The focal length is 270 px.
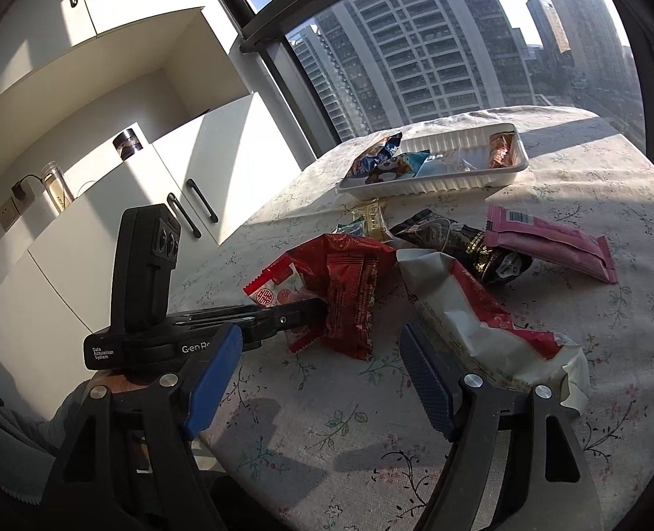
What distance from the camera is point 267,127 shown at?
0.731 m

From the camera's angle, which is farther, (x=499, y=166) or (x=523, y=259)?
(x=499, y=166)

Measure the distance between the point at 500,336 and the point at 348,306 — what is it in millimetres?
102

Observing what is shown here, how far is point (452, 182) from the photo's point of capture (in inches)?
11.24

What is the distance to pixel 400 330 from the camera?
186mm

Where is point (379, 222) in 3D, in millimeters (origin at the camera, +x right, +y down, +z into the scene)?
(58, -47, 287)

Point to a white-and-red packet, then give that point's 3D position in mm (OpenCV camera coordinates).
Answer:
(478, 326), at (89, 36, 135)

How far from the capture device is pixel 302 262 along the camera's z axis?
21.4cm

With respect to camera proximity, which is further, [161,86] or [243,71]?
[161,86]

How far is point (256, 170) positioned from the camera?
2.348 feet

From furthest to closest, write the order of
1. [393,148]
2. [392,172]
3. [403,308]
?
[393,148]
[392,172]
[403,308]

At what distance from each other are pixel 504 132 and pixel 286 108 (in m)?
0.704

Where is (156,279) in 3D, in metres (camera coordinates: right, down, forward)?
(-0.109, 0.010, 0.146)

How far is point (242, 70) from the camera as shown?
64.7 cm

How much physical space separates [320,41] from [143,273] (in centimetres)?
87.5

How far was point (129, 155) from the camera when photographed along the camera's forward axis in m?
0.471

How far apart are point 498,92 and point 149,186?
91.1 centimetres

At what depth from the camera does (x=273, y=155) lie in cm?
75.9
